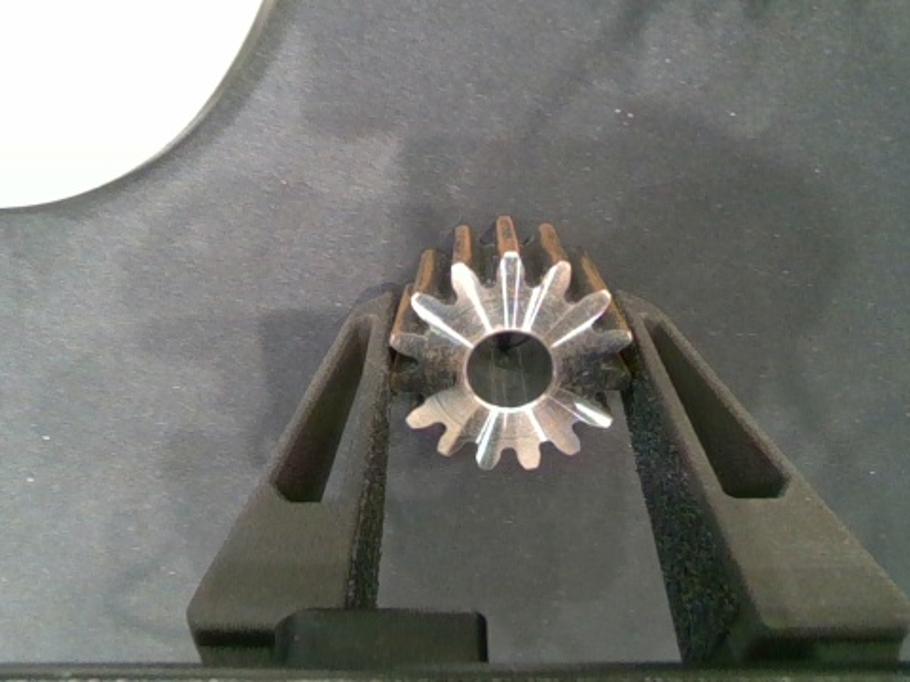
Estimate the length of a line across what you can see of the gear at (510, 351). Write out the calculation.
True span: about 4.3 cm
Opposite edges: (476, 449), (553, 230)
Apparent span = sqrt((553 - 476)^2 + (449 - 230)^2) = 232 px
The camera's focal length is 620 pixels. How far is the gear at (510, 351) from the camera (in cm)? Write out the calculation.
Distance = focal length * true span / apparent span = 620 * 4.3 / 232 = 11.5 cm
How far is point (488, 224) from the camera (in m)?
0.121
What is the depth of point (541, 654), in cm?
17.1
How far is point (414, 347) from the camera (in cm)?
10.7
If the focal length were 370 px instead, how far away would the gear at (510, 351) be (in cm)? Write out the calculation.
Distance = focal length * true span / apparent span = 370 * 4.3 / 232 = 6.9 cm
